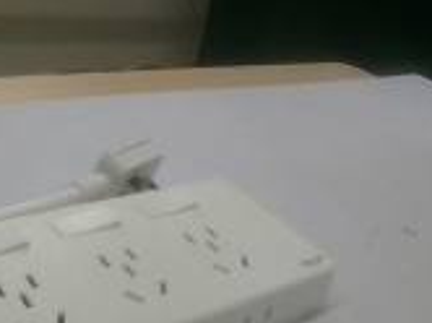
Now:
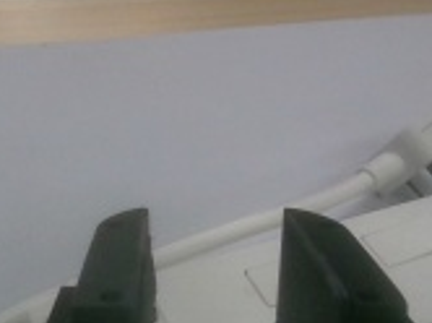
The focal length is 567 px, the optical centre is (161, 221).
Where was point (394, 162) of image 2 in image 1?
[99, 179]
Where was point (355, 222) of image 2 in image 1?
[51, 213]
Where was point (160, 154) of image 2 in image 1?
out of view
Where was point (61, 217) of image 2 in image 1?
out of view
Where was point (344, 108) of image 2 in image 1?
[94, 152]
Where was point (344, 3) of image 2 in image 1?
[129, 85]
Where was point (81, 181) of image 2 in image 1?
out of view
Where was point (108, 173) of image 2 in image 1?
out of view
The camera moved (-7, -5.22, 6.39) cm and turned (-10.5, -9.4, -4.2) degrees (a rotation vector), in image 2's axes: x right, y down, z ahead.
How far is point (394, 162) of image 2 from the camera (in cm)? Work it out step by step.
In image 1: (99, 179)
Lens distortion: small
Without the rotation = (99, 179) rotated by (10.5, 9.4, 4.2) degrees = (199, 71)
Parallax in x = 199 − 394 = -195 px
Pixels from centre = 199 − 161 = 38 px
Depth = (focal length × move right − pixels from centre × move ahead) / parallax = (567 × (-7) − 38 × 6.39) / (-195) = (-3969 − 242.82) / (-195) = -4211.82 / (-195) = 21.6 cm
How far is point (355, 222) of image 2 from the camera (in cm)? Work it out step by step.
In image 1: (51, 213)
Lens distortion: small
Without the rotation = (51, 213) rotated by (10.5, 9.4, 4.2) degrees = (149, 104)
Parallax in x = 149 − 355 = -206 px
Pixels from centre = 149 − 161 = -12 px
Depth = (focal length × move right − pixels from centre × move ahead) / parallax = (567 × (-7) − (-12) × 6.39) / (-206) = (-3969 − (-76.68)) / (-206) = -3892.32 / (-206) = 18.9 cm
